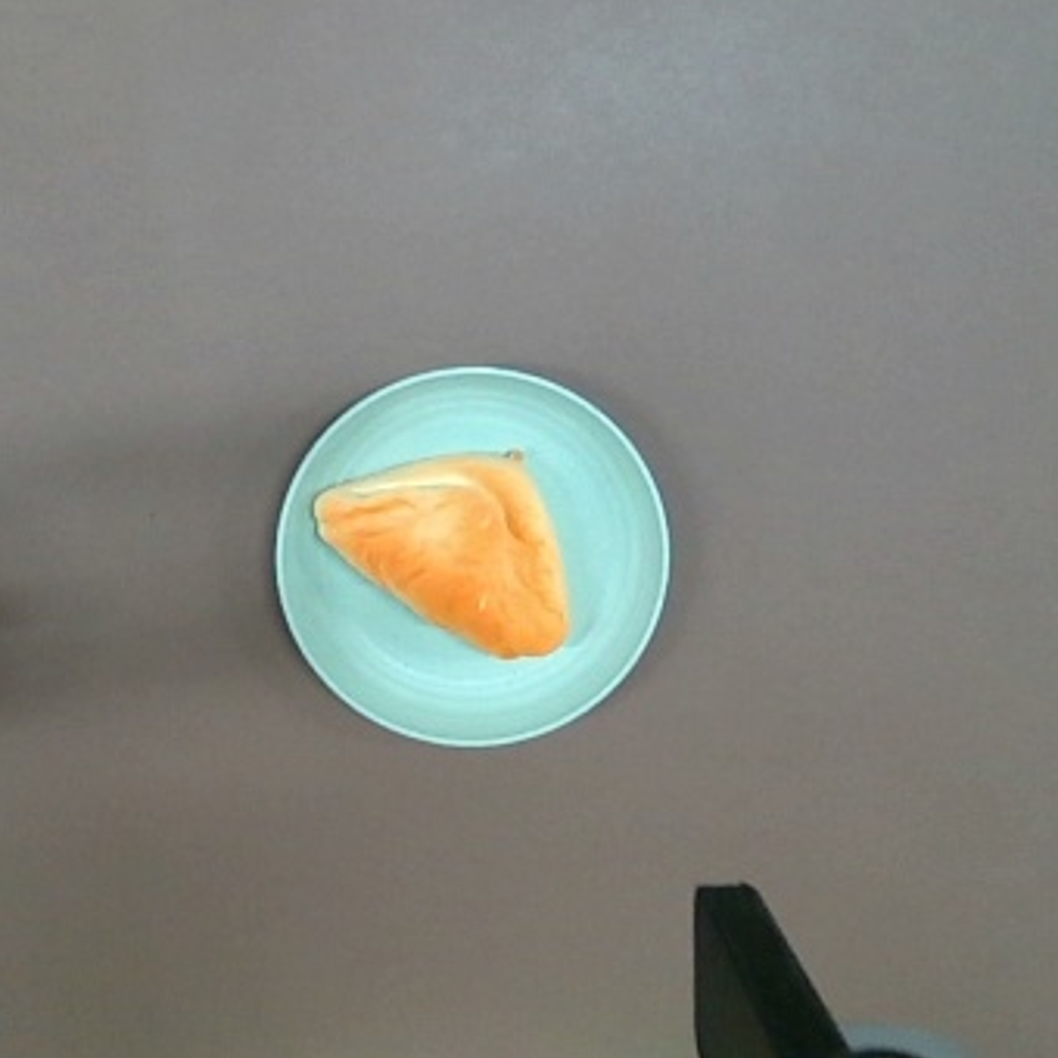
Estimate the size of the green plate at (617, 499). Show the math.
Real size: about 20.4 cm
Opposite edges: (275, 557), (670, 557)
Size in pixels = 670 - 275 = 395 px
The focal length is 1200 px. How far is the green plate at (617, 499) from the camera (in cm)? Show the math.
Depth = focal length * real size / size in pixels = 1200 * 20.4 / 395 = 62.0 cm
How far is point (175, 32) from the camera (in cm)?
58.6
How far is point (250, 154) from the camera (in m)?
0.596
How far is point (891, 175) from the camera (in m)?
0.597
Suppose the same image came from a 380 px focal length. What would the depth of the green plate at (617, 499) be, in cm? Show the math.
Depth = focal length * real size / size in pixels = 380 * 20.4 / 395 = 19.6 cm
